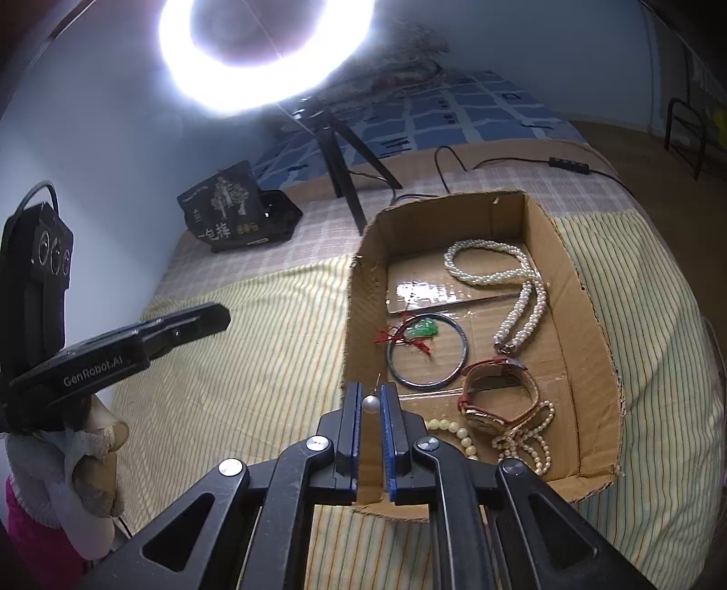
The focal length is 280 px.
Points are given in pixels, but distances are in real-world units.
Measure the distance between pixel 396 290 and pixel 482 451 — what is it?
173mm

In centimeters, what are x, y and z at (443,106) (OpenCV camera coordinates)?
(23.0, -62.3, 63.7)

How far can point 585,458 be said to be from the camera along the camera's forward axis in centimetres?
13.4

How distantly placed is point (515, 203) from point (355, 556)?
13.74 inches

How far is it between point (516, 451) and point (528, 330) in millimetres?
99

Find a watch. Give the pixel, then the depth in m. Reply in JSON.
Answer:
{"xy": [495, 390], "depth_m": 0.195}

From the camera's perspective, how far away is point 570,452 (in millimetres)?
146

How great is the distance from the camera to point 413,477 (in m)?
0.067

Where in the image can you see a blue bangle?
(427, 352)

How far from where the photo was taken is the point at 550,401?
0.173 metres

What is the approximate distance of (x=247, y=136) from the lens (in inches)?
33.23

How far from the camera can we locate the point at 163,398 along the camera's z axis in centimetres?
33.6

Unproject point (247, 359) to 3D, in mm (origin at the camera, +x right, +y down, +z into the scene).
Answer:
(-142, 53, 313)

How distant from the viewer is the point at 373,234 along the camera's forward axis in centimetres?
27.0

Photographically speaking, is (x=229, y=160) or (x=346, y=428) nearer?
(x=346, y=428)

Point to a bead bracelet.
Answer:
(465,441)

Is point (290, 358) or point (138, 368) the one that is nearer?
point (138, 368)

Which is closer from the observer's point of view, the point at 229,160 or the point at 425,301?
the point at 425,301

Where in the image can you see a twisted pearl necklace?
(521, 308)

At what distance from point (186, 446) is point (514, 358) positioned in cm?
38.4

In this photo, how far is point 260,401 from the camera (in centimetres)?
27.4
